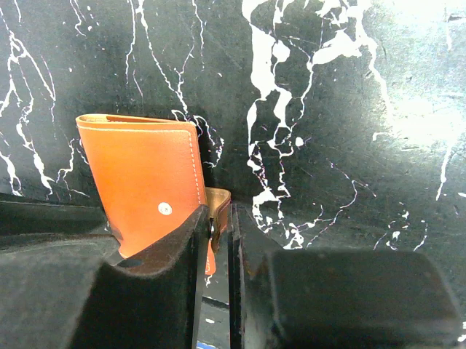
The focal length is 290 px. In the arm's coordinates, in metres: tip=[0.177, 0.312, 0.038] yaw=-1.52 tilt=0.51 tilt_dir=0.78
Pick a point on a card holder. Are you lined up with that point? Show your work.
Card holder: pixel (138, 171)
Where the gripper would land: (232, 187)
Gap right in the image ≈ -0.050 m
Gap up in the image ≈ 0.011 m
Image right, in the arm's axes = (cos(yaw), sin(yaw)) = (cos(-1.52), sin(-1.52)) = (0.051, -0.999)
Image up, in the arm's axes = (-sin(yaw), cos(yaw)) = (0.999, 0.051)
Move = gap right * image right + gap up * image up = -0.050 * (0.051, -0.999) + 0.011 * (0.999, 0.051) = (0.008, 0.051) m
New position = tip + move = (0.177, 0.312) + (0.008, 0.051) = (0.185, 0.363) m
Length of the move = sqrt(0.008^2 + 0.051^2) = 0.052 m
Lined up (within 0.02 m)? 0.052 >= 0.02, so no
